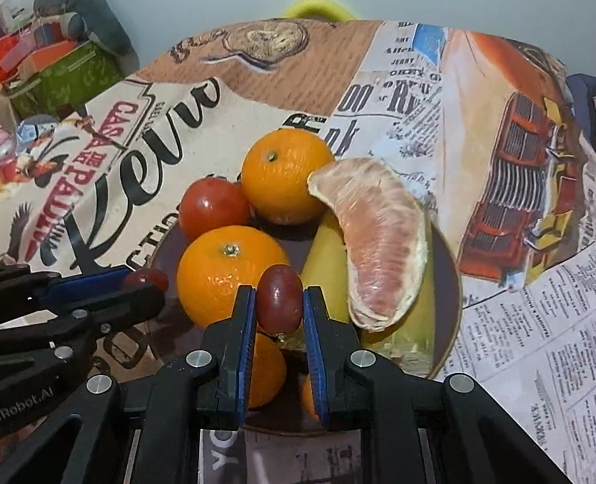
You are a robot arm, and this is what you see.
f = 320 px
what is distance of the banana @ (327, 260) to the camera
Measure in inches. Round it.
~7 inches
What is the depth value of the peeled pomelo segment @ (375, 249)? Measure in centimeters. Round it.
~14 centimeters
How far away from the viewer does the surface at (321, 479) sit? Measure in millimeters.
~129 millimeters
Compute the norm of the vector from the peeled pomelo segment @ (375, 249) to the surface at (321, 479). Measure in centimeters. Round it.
~12 centimeters
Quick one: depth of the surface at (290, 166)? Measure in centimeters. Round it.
~19 centimeters
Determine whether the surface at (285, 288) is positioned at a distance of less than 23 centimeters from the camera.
Yes
